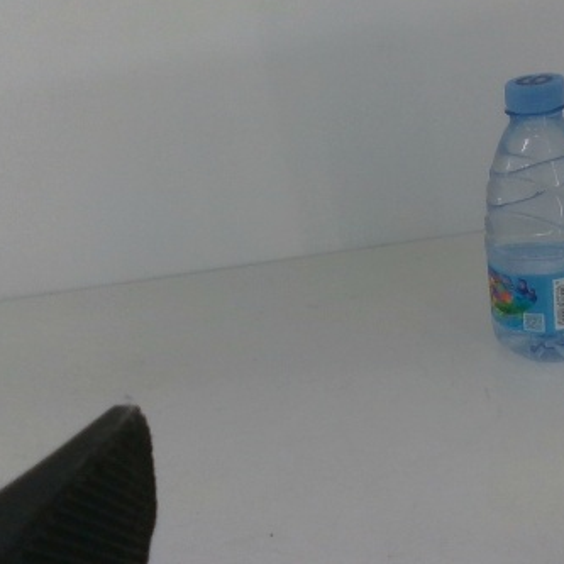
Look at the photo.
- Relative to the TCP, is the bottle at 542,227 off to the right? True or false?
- True
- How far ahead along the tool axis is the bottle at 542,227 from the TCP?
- Approximately 11.7 inches
